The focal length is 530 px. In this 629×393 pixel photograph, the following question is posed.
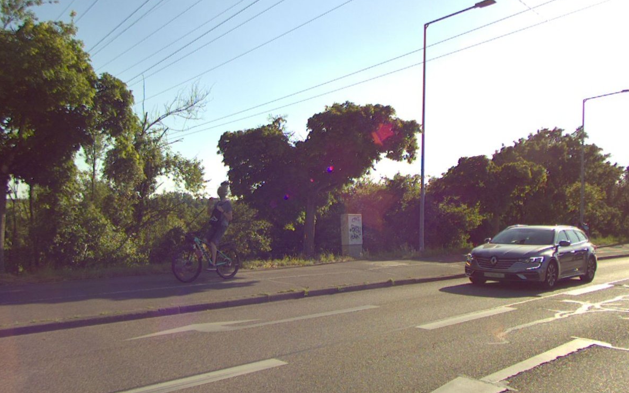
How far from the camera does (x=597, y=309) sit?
9.84 m

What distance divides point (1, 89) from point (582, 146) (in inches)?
1745

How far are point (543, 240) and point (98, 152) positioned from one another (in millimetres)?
14428

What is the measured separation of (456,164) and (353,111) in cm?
1090

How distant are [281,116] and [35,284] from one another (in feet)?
28.8

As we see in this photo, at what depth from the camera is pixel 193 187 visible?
61.4 feet

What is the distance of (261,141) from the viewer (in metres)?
14.6

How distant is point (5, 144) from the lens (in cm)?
1026

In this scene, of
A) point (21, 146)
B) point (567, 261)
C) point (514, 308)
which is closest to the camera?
point (514, 308)

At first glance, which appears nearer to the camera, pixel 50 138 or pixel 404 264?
pixel 50 138

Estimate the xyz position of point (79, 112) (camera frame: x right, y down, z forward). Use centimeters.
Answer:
(-440, -152, 945)

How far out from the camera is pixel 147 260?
13.9 metres

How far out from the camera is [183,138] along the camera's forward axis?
1590 cm

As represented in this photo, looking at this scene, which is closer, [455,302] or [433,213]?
[455,302]

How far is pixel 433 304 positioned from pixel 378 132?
7.28 metres

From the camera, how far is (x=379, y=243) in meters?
22.8

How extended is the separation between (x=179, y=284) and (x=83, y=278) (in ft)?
6.42

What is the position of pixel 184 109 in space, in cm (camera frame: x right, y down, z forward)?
(-399, -257, 1584)

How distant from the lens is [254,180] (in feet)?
53.6

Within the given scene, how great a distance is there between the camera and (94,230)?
45.8 ft

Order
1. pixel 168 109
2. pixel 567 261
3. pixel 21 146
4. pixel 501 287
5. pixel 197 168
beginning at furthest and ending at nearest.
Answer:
1. pixel 197 168
2. pixel 168 109
3. pixel 567 261
4. pixel 501 287
5. pixel 21 146

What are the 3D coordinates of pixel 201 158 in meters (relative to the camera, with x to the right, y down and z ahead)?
(-4.39, -1.42, 20.11)

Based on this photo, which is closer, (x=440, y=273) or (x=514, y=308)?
(x=514, y=308)
